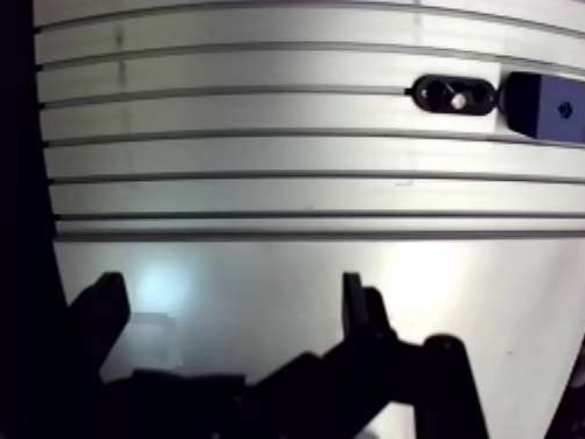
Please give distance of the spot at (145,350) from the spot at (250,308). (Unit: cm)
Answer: Looks like 17.4cm.
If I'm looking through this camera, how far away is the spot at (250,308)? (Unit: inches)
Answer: I'd estimate 22.5in.
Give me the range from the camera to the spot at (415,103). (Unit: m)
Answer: Depth: 0.494m.
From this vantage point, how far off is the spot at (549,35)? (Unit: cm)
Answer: Depth: 46.0cm.
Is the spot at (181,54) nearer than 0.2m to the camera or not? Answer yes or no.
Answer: No
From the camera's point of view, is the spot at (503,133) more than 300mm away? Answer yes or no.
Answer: Yes
